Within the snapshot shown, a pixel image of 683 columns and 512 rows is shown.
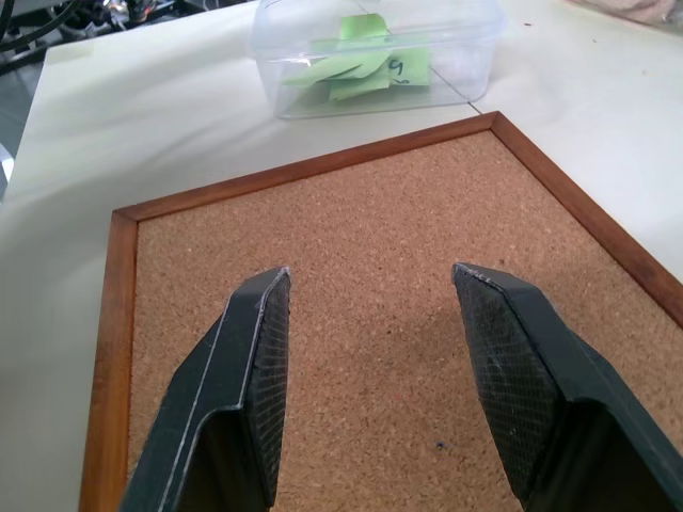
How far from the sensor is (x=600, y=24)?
1.414ft

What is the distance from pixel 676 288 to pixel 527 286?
0.192 meters

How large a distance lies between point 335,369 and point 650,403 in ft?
0.453

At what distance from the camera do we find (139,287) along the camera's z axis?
0.822 ft

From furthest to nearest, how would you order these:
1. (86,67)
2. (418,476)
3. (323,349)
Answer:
(86,67)
(323,349)
(418,476)

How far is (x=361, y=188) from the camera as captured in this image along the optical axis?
0.289m

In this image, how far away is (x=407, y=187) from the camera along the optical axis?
28.5 centimetres

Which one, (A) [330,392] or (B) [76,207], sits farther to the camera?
(B) [76,207]

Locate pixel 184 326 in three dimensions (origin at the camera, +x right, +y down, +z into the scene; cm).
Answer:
(-8.3, 4.0, 22.9)

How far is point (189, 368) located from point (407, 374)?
0.490 ft

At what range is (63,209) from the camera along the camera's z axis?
0.314m

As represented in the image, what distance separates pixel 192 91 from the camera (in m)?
0.418

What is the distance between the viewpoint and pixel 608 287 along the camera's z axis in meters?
0.217

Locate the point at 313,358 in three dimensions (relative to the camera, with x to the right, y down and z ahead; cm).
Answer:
(-1.1, 5.2, 20.8)

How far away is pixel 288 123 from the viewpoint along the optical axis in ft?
1.178

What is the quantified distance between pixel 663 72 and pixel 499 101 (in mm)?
149

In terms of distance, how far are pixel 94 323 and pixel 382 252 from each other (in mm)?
174

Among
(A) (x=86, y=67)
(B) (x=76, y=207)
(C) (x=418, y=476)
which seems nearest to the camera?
(C) (x=418, y=476)

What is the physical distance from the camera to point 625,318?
0.205 m

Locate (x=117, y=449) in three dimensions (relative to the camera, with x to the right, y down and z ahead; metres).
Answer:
(-0.098, 0.088, 0.187)

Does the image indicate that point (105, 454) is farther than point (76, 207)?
No

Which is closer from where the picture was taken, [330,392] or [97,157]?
[330,392]

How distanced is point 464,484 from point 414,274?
10.8cm
